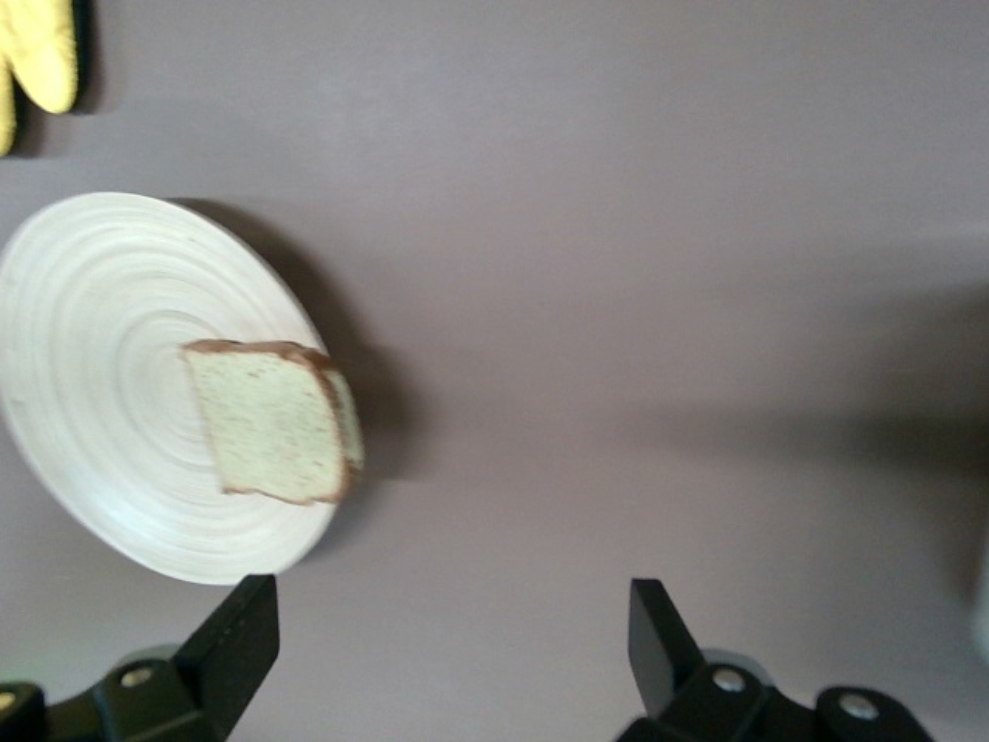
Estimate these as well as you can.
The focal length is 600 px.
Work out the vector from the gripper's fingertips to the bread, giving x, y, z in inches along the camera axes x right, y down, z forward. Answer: (-5.3, -1.6, 8.9)
